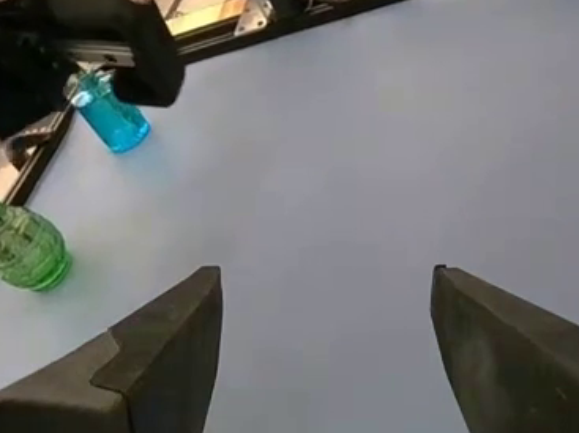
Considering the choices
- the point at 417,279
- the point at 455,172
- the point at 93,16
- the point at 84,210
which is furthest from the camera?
the point at 84,210

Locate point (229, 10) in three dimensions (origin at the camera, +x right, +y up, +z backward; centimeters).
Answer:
(-9.6, 33.3, -80.7)

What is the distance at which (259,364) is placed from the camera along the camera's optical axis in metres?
0.39

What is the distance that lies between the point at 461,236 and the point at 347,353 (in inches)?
4.96

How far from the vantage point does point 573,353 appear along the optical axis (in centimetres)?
6.8

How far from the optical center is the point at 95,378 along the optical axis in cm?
6.1

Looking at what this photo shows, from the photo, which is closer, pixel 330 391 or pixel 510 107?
pixel 330 391

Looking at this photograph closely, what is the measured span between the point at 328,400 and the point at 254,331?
0.09 meters

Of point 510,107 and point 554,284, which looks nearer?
point 554,284

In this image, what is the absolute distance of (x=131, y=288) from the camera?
1.625 ft

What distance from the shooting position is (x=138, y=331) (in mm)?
75

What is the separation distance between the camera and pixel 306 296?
1.363ft

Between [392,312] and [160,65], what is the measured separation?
25.0 centimetres

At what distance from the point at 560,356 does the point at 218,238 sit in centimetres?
44.2

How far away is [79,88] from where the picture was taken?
61.9 centimetres

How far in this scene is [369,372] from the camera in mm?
357

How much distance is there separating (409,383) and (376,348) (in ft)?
0.11

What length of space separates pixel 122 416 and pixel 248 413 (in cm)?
33.4

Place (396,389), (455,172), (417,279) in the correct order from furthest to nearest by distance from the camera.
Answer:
1. (455,172)
2. (417,279)
3. (396,389)

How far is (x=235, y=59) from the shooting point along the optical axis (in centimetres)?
72.1

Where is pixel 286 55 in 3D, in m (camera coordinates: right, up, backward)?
(-0.004, 0.214, -0.672)

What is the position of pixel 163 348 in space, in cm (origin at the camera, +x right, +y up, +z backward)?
(-1.7, -1.8, -7.0)

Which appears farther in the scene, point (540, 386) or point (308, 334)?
point (308, 334)
